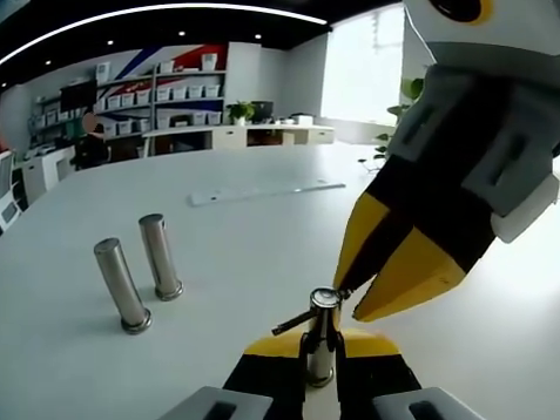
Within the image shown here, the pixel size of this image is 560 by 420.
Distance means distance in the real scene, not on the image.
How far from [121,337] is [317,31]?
17.233ft

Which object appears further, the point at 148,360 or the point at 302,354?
the point at 148,360

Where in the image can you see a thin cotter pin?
(295,319)

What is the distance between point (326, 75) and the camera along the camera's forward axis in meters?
3.920

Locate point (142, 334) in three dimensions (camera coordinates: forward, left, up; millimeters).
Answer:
(137, 99, -83)

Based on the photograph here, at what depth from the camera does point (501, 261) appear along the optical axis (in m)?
0.210

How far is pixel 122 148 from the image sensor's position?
4.334 m

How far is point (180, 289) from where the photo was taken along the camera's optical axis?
183 mm

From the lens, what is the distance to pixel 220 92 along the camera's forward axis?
486.7 centimetres

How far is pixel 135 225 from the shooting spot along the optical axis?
0.961 ft

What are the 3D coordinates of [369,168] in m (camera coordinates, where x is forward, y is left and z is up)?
(0.645, -0.243, 0.117)

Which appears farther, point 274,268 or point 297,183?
point 297,183

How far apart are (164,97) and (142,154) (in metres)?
1.253

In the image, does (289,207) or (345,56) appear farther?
(345,56)

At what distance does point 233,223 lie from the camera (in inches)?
11.99

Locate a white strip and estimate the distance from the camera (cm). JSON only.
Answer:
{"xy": [267, 190], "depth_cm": 43.1}

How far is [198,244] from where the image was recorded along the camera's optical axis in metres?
0.256

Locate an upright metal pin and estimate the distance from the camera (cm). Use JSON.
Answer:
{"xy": [323, 337], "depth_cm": 9.9}

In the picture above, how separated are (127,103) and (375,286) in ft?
18.863

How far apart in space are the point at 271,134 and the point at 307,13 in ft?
7.804
